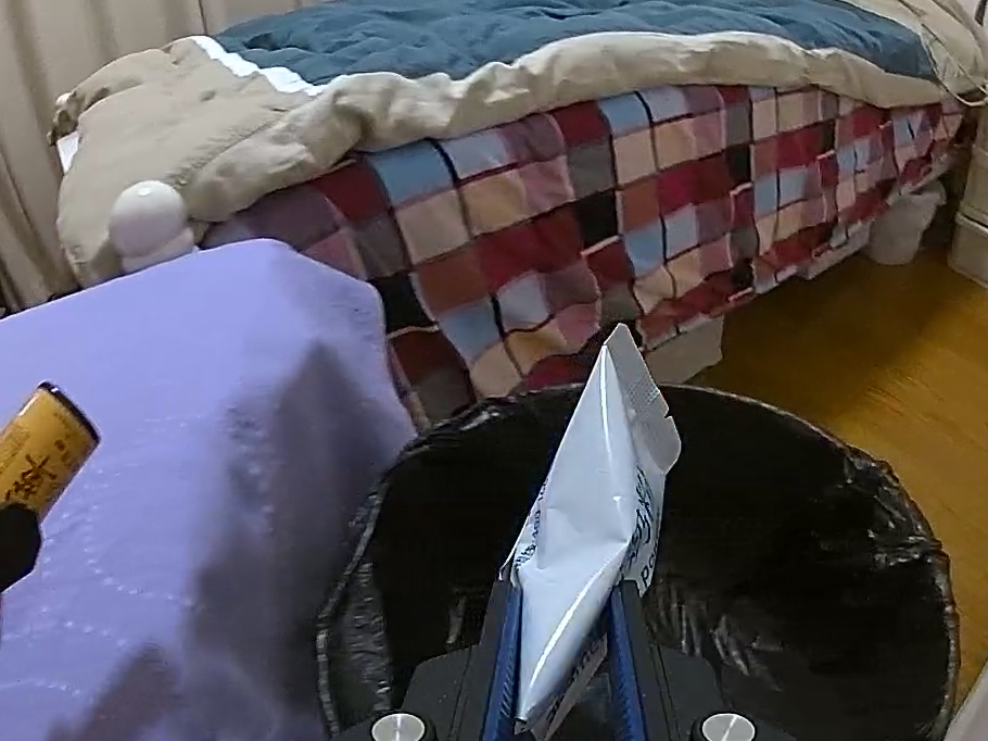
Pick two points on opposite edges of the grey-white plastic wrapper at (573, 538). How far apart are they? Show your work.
Physical size ≈ 2.7 cm
Endpoints: (527, 518), (653, 574)
Size in pixels = √((653 − 527)² + (574 − 518)²) = 138 px
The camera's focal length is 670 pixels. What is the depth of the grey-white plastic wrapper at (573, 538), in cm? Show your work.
Depth = focal length × physical size / size in pixels = 670 × 2.7 / 138 = 13.1 cm
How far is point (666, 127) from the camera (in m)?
0.718
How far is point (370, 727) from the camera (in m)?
0.075
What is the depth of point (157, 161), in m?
0.447
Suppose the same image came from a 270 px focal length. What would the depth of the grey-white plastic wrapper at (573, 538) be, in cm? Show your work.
Depth = focal length × physical size / size in pixels = 270 × 2.7 / 138 = 5.3 cm
